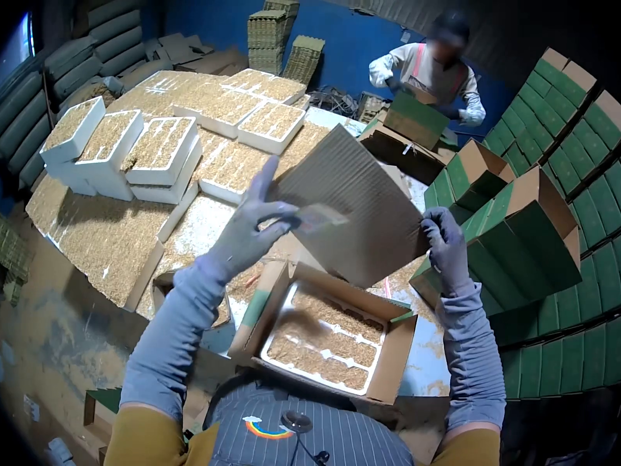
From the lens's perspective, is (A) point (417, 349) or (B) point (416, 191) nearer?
(A) point (417, 349)

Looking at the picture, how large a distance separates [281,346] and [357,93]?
9.622 feet

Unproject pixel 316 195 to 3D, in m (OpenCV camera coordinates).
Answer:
(0.008, -0.054, 0.345)

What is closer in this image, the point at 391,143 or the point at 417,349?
the point at 417,349

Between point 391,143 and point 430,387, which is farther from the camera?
point 391,143

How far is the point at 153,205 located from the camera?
64.2 cm

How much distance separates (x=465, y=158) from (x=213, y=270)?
874mm

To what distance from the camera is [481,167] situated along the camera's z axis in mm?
623

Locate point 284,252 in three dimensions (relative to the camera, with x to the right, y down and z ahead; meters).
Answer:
(-0.079, 0.059, 0.728)

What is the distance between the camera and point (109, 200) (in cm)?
60.6

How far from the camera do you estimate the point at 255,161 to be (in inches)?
31.84

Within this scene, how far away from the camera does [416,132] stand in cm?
89.2

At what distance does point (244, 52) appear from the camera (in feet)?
7.76

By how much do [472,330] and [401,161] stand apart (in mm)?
811

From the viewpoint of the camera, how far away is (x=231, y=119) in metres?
0.80

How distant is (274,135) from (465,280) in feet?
2.43

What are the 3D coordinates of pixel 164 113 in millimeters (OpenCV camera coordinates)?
(-704, -565, 878)

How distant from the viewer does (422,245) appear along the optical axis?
354 millimetres

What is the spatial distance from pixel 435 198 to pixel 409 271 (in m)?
0.35

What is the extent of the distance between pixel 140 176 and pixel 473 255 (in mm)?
935

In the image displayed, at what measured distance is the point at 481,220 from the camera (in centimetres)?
49.3
